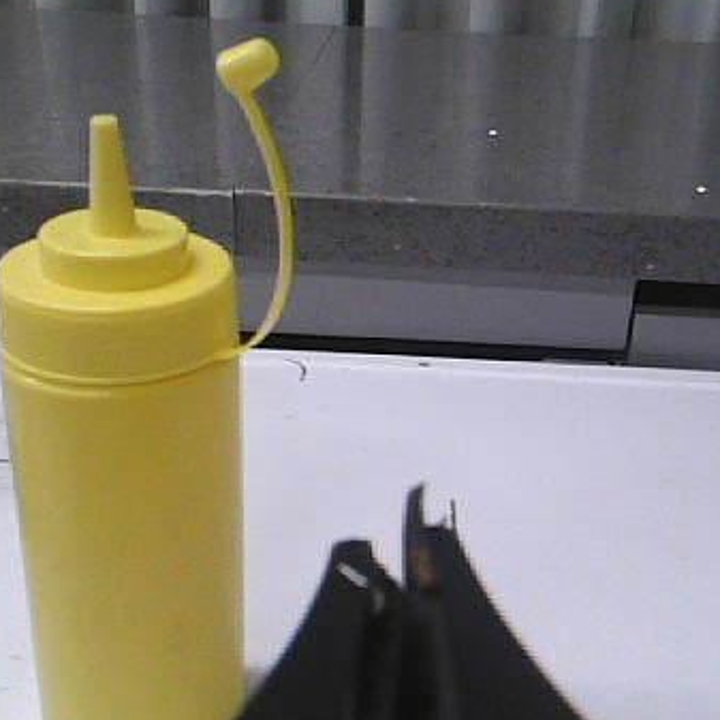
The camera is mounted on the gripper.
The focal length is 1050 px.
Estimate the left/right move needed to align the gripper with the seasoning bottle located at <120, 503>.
7.0 centimetres to the left
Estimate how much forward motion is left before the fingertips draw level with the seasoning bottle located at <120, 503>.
around 13.8 centimetres
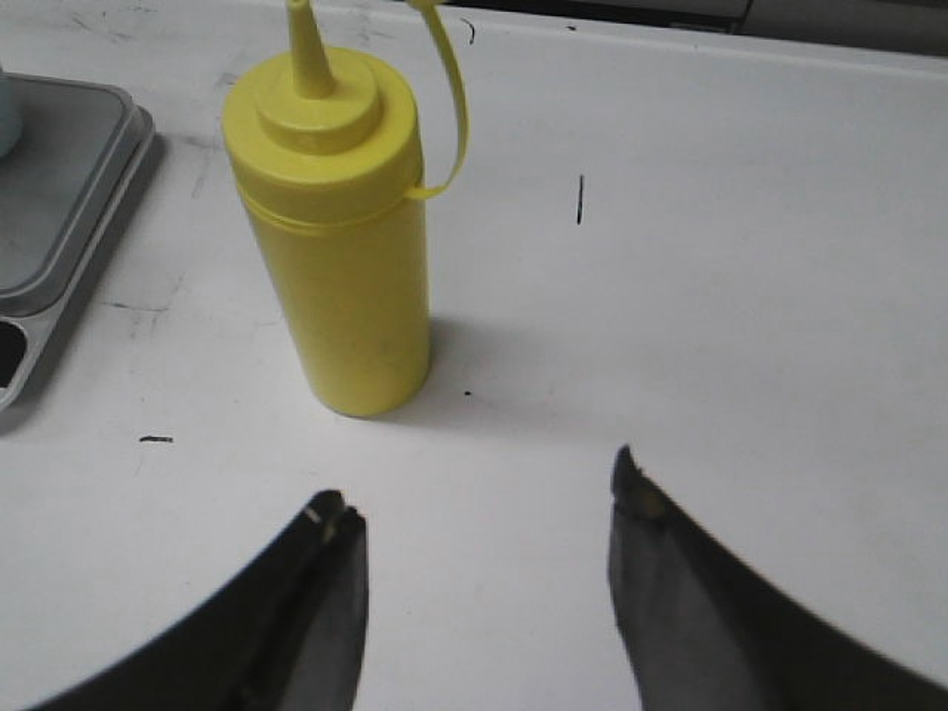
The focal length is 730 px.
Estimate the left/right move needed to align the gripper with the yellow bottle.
4.5 centimetres to the left
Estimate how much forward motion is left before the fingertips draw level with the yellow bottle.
around 13.7 centimetres
